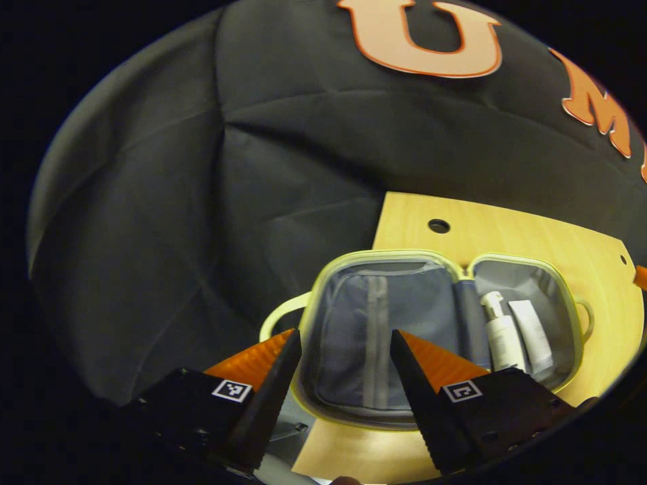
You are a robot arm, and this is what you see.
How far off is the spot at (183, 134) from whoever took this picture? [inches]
About 15.2 inches.
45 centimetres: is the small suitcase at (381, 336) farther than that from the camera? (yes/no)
No.
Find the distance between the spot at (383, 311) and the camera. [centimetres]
Roughly 30.7 centimetres.
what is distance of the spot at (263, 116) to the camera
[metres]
Around 0.440 metres.
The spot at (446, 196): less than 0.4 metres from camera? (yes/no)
No.
